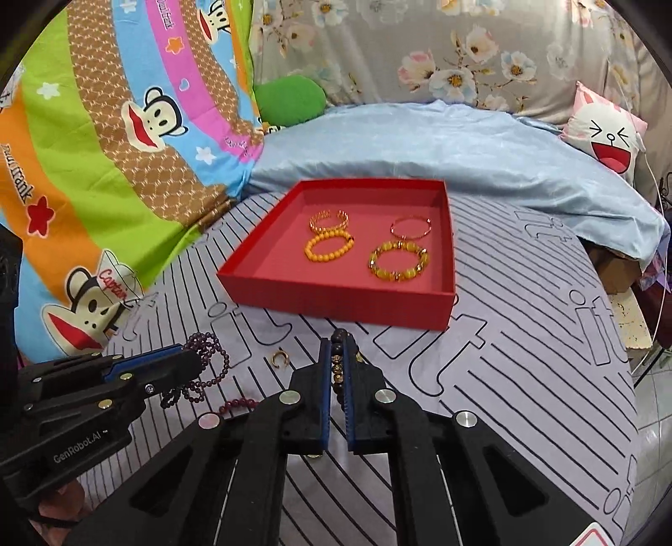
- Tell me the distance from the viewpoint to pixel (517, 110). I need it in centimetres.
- 78.7 centimetres
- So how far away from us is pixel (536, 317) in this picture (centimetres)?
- 21.0 centimetres
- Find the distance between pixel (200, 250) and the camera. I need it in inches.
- 16.0 inches
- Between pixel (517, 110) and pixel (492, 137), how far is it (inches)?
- 21.8 inches
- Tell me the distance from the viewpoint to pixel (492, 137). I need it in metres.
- 0.592 metres
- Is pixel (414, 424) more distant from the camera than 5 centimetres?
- yes
